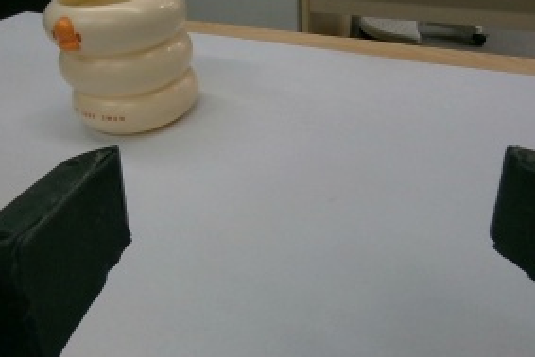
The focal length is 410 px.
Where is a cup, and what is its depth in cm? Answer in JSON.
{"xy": [125, 55], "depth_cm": 28.8}
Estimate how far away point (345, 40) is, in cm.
52.2
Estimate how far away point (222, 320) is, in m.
0.18
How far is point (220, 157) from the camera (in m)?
0.29
